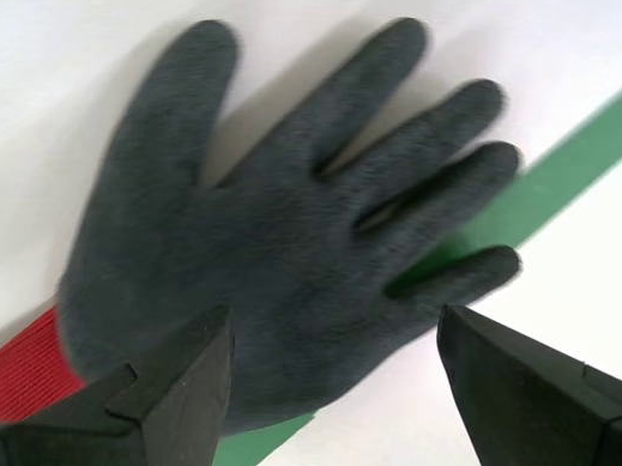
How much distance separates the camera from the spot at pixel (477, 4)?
19.6cm.

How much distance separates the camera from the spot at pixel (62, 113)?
17.6cm.

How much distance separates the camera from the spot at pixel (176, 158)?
15.7cm.

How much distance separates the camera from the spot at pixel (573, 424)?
6.3cm.

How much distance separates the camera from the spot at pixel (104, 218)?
15.5cm.

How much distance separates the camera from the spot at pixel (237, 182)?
16.4cm.

